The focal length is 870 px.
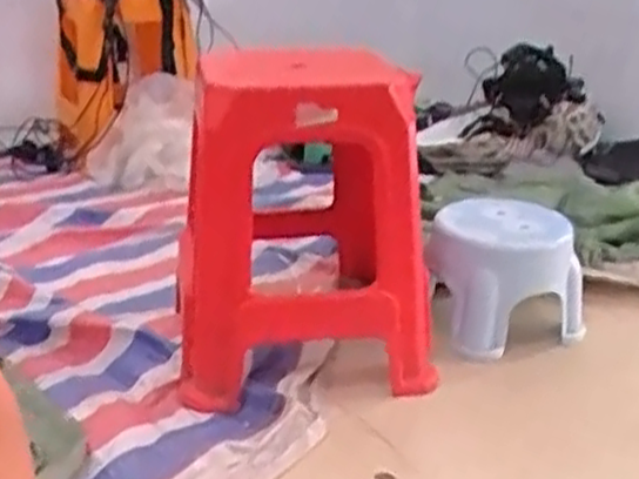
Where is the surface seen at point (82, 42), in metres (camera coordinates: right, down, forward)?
(-0.504, -0.419, 1.854)

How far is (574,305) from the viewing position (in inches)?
52.45

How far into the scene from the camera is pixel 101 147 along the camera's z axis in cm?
190.5

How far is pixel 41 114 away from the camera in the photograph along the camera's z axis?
1.95m

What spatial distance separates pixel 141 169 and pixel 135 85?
18.5 cm

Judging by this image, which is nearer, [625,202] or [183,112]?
[625,202]

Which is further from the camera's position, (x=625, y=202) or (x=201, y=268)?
(x=625, y=202)

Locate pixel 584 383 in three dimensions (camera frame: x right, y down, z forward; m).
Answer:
(0.340, 0.185, 1.126)

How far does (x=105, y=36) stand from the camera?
1844mm

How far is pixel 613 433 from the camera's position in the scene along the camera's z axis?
110.1cm

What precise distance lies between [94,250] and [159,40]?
0.48m

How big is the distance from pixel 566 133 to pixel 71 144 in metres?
1.06

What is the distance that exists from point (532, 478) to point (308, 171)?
0.86 metres

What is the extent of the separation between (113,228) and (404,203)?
78.8 cm

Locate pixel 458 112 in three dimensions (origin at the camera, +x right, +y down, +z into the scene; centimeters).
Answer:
(25.5, -23.4, 160.8)

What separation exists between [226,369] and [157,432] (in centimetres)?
12.9

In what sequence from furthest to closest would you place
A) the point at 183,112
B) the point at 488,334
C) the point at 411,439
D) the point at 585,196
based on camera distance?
1. the point at 183,112
2. the point at 585,196
3. the point at 488,334
4. the point at 411,439

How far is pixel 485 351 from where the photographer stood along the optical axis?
145.1cm

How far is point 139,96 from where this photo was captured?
1.87 meters

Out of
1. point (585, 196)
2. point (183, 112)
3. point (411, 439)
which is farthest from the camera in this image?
point (183, 112)

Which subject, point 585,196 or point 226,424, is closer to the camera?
point 226,424

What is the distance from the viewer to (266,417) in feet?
3.93

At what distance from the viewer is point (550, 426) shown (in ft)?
3.70
